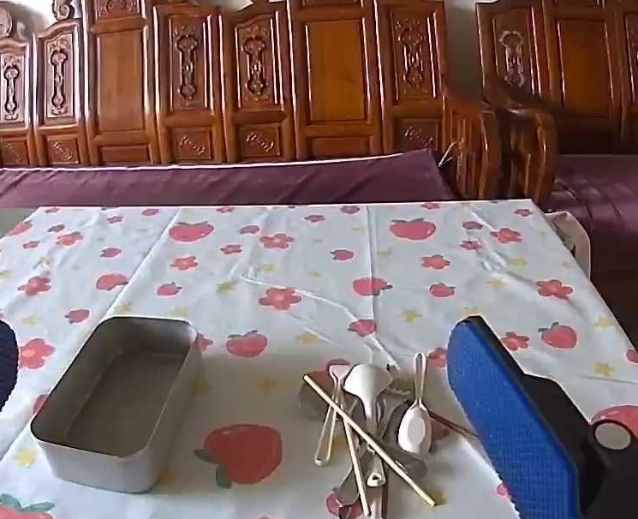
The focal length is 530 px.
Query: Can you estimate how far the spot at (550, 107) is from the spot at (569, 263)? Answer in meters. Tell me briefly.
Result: Going straight from the spot at (569, 263) to the spot at (550, 107) covers 0.93 m.
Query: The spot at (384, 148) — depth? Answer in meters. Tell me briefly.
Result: The distance between the lens and the spot at (384, 148) is 1.57 m.
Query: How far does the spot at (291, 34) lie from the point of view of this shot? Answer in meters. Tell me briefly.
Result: The spot at (291, 34) has a depth from the camera of 1.50 m.
